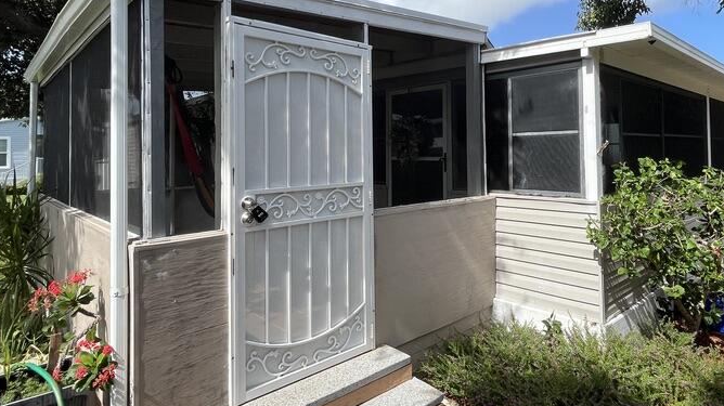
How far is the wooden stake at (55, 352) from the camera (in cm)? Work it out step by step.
Edge pixels: (57, 332), (52, 372)
Real size ~ 26.3 cm
Size in the image = sqrt((57 - 52)**2 + (372 - 332)**2) = 40 px
Focal length ~ 460 px
Depth = focal length * real size / size in the image = 460 * 26.3 / 40 = 302.4 cm
